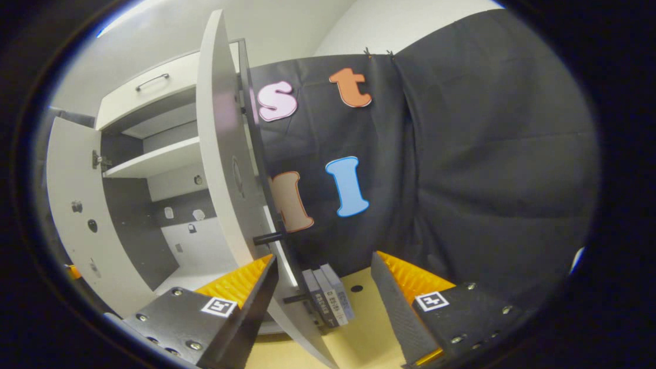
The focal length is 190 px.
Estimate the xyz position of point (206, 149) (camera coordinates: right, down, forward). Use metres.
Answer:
(-0.072, -0.023, 0.094)

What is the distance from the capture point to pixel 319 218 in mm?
616

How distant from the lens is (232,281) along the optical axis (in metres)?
0.092

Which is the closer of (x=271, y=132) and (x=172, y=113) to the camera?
(x=172, y=113)

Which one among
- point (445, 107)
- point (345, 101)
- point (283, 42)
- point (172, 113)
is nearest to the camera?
point (172, 113)

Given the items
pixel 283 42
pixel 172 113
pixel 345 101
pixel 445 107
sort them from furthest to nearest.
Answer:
pixel 283 42 > pixel 345 101 > pixel 445 107 > pixel 172 113

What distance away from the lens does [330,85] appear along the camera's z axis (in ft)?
2.030

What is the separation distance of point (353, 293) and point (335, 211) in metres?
0.317

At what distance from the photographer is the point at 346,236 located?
634 mm

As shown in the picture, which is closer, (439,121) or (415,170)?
(439,121)

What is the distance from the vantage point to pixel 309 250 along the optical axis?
2.017 feet

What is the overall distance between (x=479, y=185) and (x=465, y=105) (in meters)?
0.272

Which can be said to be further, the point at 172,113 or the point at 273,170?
the point at 273,170

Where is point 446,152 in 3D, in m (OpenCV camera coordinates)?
(0.384, -0.115, 0.519)

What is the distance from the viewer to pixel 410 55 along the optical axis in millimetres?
547

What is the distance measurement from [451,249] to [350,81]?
0.808 metres

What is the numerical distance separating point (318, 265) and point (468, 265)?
548 millimetres

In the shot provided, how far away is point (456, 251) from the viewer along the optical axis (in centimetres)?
52.8

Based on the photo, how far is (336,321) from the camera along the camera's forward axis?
1.141 feet

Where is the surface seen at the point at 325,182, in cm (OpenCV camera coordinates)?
(-0.7, -0.9, 61.6)

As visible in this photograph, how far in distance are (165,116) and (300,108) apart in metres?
0.452

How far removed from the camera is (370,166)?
630mm

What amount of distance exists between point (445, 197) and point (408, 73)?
56.4cm
